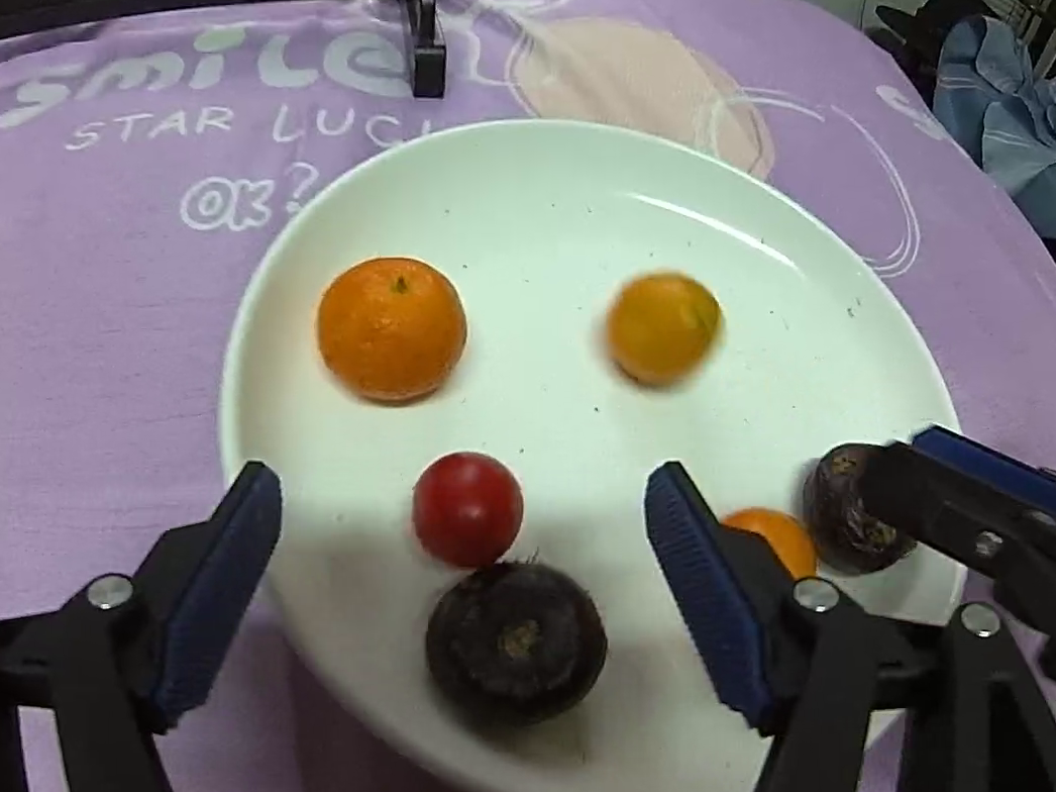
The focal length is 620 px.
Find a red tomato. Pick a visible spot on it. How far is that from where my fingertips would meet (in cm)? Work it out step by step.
Where the fingertips would meet: at (458, 469), depth ≈ 13.1 cm
Red tomato: at (468, 497), depth ≈ 14.3 cm
Forward = object depth - fingertip depth = 14.3 - 13.1 = 1.2 cm
Right of the fingertips ≈ 0.2 cm
Down from the fingertips ≈ 1.0 cm
Distance = sqrt(forward^2 + right^2 + down^2) = sqrt(1.2^2 + 0.2^2 + 1.0^2) = 1.6 cm
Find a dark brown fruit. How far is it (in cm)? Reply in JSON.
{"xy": [513, 638], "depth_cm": 12.6}
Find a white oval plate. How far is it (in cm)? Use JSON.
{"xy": [536, 219], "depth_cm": 24.6}
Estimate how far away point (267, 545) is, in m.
0.103
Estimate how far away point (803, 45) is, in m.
0.403
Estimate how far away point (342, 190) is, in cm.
20.8
